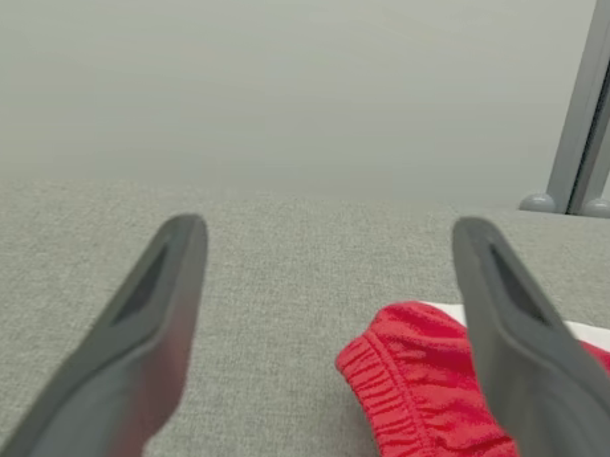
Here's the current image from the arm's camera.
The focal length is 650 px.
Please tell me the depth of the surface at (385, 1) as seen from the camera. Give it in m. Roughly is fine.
0.63 m.
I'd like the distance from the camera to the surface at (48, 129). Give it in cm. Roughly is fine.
74 cm.
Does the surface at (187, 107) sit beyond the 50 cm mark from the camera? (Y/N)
Y.
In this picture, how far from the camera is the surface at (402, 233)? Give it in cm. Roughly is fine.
39 cm.
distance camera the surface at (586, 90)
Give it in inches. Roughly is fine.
26 in.
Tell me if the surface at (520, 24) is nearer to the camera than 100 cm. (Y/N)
Y.
